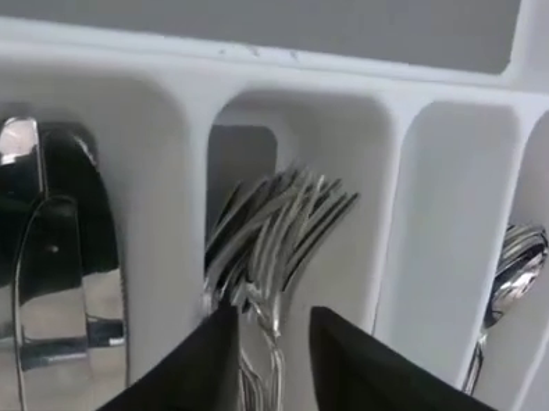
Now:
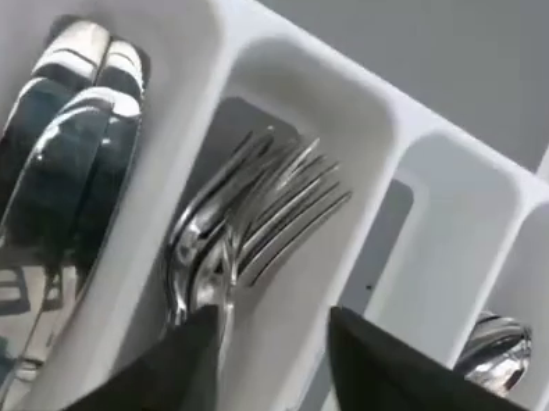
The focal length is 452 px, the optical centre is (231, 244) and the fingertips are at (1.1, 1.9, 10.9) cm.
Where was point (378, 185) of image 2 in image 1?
[388, 182]
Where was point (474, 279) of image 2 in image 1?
[493, 219]
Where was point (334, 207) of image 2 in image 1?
[343, 211]
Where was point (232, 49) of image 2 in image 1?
[205, 127]
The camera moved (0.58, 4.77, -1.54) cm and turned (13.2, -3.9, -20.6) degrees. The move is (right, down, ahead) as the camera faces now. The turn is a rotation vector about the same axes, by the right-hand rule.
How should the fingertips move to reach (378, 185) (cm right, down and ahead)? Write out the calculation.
Same point in image 1: (388, 182)
Lens distortion: small
Without the rotation = (388, 182) rotated by (-13.2, 3.9, 20.6) degrees = (418, 351)
Parallax in y = 351 - 185 = 166 px
Pixels from centre = 351 - 244 = 107 px
Depth = (focal length * move down - pixels from centre * move ahead) / parallax = (452 * 4.77 - 107 * (-1.54)) / 166 = (2156.04 - (-164.78)) / 166 = 2320.82 / 166 = 14.0 cm
Right of the camera = (x - centre x) * depth / focal length = (378 - 231) * 14.0 / 452 = 4.6 cm
Down from the camera = (y - centre y) * depth / focal length = (185 - 244) * 14.0 / 452 = -1.8 cm
Offset = (right, down, depth) - fingertips = (4.6, -1.8, 14.0) - (1.1, 1.9, 10.9) = (3.5, -3.7, 3.1) cm
Between the fingers? no
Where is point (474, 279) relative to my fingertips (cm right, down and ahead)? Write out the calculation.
Same point in image 1: (493, 219)
Lens distortion: small
Without the rotation = (493, 219) rotated by (-13.2, 3.9, 20.6) degrees = (519, 432)
Parallax in y = 432 - 279 = 153 px
Pixels from centre = 432 - 244 = 188 px
Depth = (focal length * move down - pixels from centre * move ahead) / parallax = (452 * 4.77 - 188 * (-1.54)) / 153 = (2156.04 - (-289.52)) / 153 = 2445.56 / 153 = 16.0 cm
Right of the camera = (x - centre x) * depth / focal length = (474 - 231) * 16.0 / 452 = 8.6 cm
Down from the camera = (y - centre y) * depth / focal length = (279 - 244) * 16.0 / 452 = 1.2 cm
Offset = (right, down, depth) - fingertips = (8.6, 1.2, 16.0) - (1.1, 1.9, 10.9) = (7.5, -0.7, 5.1) cm
Between the fingers? no
